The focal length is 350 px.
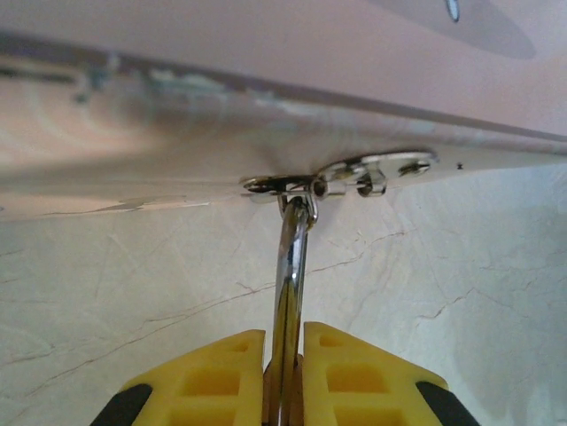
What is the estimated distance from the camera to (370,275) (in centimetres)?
16.3

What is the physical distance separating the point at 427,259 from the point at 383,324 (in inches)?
2.05

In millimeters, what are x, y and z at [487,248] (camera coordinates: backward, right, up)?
(-241, 146, -24)

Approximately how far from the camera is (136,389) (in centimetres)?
6.1

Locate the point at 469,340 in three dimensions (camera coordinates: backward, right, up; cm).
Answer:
(-21.1, 11.7, -7.7)

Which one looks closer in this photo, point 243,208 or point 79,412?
point 79,412

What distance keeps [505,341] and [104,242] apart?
0.267m

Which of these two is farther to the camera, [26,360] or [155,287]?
[155,287]

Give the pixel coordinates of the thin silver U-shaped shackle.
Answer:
(291, 267)

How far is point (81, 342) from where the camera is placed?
0.091 meters

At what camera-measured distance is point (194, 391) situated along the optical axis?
0.071m

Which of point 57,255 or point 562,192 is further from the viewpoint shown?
point 562,192

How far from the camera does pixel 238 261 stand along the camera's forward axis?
4.78 inches

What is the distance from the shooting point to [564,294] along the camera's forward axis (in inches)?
13.05

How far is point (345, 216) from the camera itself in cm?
15.7

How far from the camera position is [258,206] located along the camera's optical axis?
0.424 feet

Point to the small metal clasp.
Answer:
(354, 173)

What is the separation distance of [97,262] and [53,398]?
0.035 m

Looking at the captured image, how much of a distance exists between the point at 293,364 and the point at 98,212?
6.7cm
